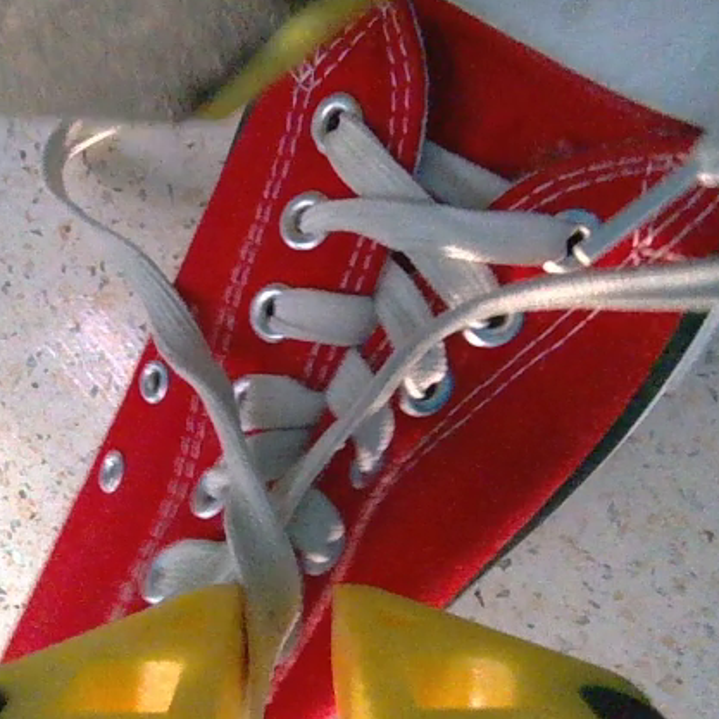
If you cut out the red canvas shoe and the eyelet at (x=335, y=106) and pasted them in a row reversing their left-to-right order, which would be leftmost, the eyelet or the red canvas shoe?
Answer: The red canvas shoe
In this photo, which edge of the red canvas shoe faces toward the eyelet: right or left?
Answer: Left
